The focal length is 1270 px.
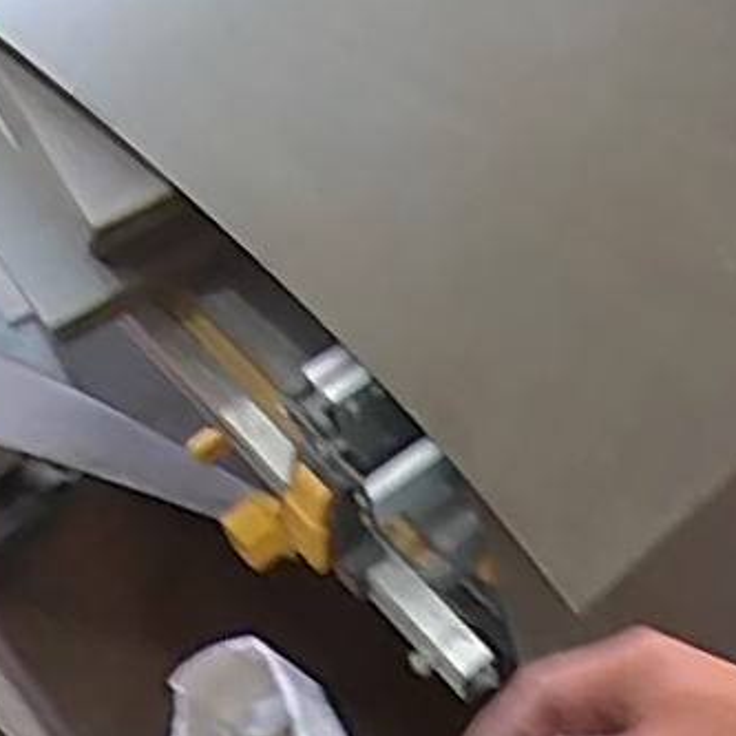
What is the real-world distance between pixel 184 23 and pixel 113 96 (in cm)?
9.1

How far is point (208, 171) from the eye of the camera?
0.817 meters

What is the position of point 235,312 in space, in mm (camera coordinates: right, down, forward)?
(-92, -39, 914)

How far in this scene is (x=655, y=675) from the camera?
51.0 centimetres

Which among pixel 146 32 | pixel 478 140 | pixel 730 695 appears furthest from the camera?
pixel 146 32

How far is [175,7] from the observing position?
0.943 metres

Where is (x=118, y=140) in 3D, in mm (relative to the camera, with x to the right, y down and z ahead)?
(-162, -150, 857)

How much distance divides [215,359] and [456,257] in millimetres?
210

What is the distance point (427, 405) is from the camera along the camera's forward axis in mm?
748

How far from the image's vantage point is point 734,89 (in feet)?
2.753

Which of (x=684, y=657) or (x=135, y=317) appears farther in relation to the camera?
(x=135, y=317)

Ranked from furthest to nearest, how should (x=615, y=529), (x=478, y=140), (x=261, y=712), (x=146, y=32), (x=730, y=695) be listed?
(x=261, y=712)
(x=146, y=32)
(x=478, y=140)
(x=615, y=529)
(x=730, y=695)

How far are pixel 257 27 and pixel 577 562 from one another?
44.2 centimetres

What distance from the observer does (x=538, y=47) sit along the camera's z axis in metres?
0.851

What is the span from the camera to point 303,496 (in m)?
0.770

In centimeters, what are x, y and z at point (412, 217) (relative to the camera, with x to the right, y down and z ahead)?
(2.8, -9.4, 79.8)

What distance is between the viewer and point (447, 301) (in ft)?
2.554

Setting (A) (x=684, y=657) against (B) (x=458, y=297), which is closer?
(A) (x=684, y=657)

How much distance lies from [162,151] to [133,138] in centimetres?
2.8

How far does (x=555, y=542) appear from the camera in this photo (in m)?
0.738

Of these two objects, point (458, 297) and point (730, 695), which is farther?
point (458, 297)

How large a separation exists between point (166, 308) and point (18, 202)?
13.4 centimetres

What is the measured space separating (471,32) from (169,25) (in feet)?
0.731
